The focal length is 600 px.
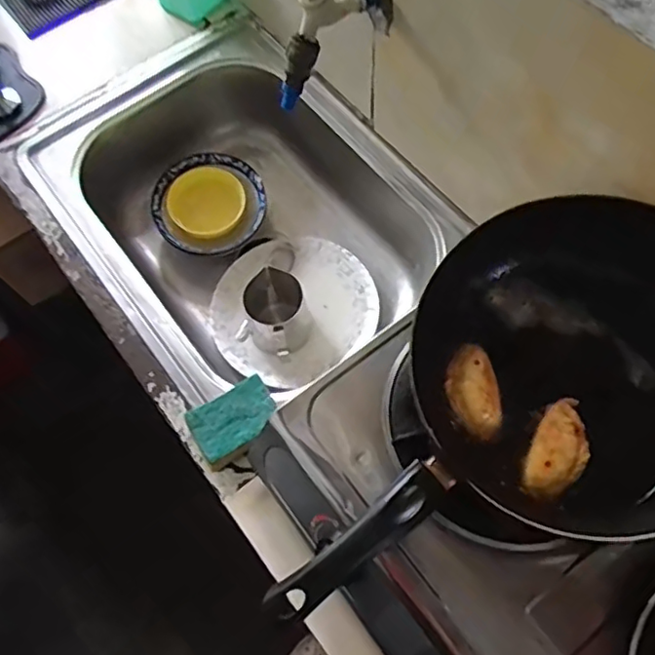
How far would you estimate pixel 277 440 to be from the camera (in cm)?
60.1

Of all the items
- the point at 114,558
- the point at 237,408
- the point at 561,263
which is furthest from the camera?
the point at 114,558

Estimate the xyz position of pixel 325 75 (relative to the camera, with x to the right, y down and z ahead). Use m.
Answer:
(-0.003, -0.352, 0.841)

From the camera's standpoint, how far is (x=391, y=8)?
25.58 inches

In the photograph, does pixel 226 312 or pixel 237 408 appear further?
pixel 226 312

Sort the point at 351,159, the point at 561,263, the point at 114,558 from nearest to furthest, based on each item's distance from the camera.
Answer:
the point at 561,263
the point at 351,159
the point at 114,558

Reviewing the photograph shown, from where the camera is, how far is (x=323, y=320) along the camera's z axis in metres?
0.890

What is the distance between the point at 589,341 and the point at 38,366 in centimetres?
133.0

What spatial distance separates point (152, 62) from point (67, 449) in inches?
38.93

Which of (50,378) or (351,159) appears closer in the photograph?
(351,159)

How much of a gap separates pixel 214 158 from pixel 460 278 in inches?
21.20

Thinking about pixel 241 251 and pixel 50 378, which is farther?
pixel 50 378

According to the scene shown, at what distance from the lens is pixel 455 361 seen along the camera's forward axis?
1.803ft

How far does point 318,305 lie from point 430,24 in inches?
16.19

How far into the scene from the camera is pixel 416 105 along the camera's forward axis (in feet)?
2.397

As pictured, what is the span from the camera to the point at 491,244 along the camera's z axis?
53.1cm

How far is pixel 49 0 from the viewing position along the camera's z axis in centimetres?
91.3

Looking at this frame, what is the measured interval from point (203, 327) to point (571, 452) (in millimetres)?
566

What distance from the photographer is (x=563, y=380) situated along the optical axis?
57.2 cm

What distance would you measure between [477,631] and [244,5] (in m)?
0.896

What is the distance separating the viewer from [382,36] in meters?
0.688

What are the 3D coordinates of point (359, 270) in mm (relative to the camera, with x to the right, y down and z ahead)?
(48, -86, 911)

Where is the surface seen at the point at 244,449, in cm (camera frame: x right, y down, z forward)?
(-9.3, 13.6, 66.9)
